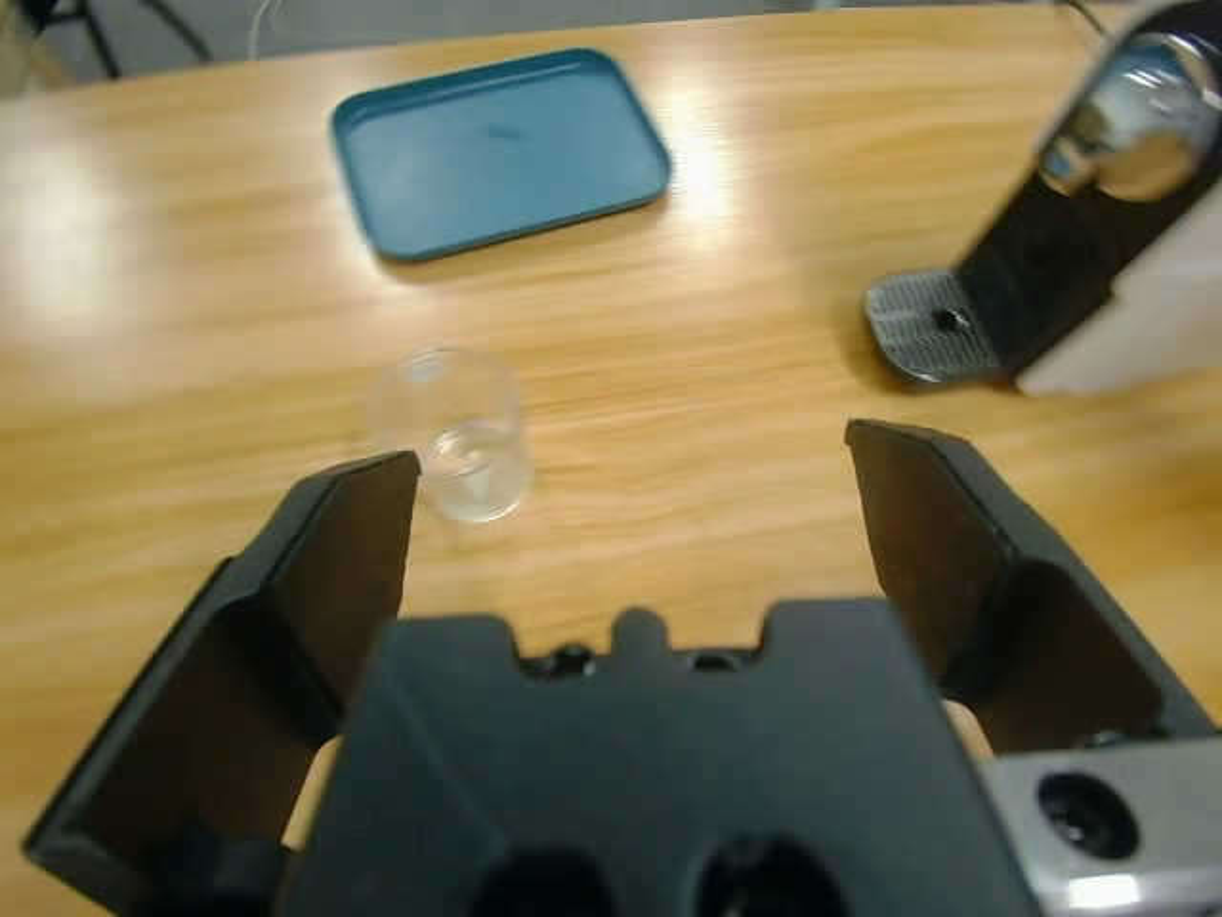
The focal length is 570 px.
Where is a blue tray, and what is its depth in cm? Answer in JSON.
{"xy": [516, 148], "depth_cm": 44.4}
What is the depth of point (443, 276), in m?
0.40
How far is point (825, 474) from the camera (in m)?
0.36
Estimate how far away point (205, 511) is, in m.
0.34
